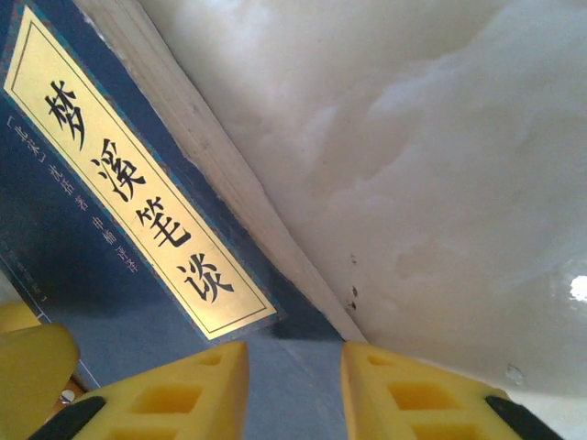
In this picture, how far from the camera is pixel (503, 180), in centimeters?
approx. 7.1 centimeters
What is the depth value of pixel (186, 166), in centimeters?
approx. 9.0 centimeters
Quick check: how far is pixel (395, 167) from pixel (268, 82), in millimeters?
approx. 35 millimeters
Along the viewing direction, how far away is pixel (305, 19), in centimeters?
approx. 7.4 centimeters
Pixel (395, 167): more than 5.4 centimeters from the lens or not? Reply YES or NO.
YES
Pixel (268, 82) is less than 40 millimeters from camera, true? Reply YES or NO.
NO
